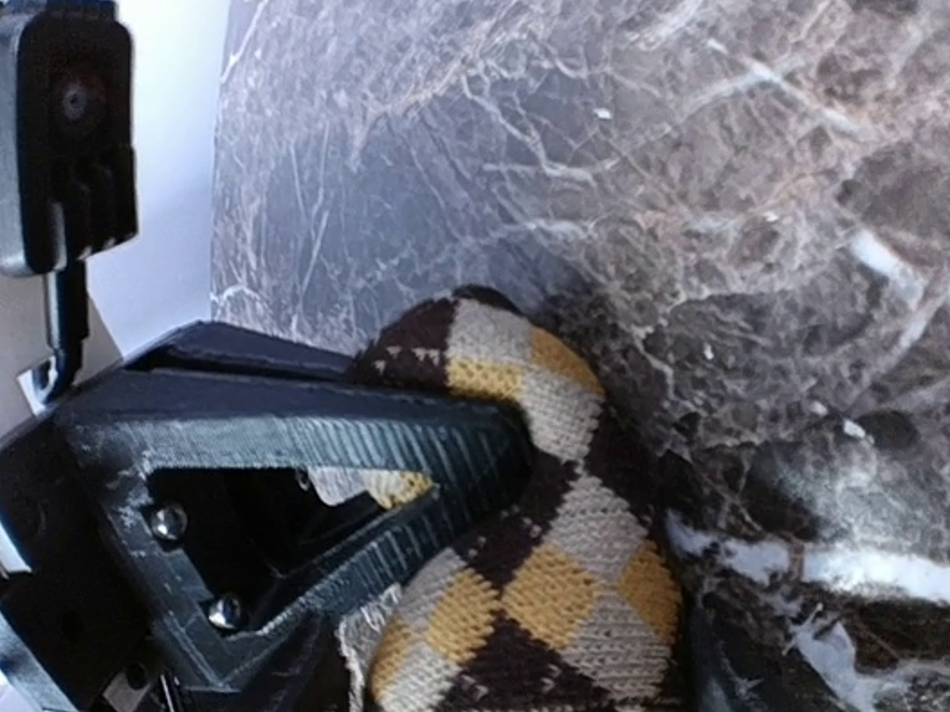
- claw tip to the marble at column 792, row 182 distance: 8.9 cm
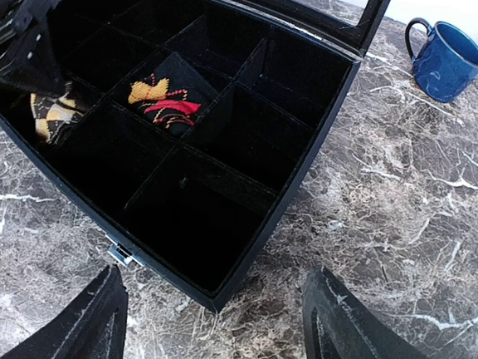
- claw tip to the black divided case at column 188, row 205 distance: 14.9 cm
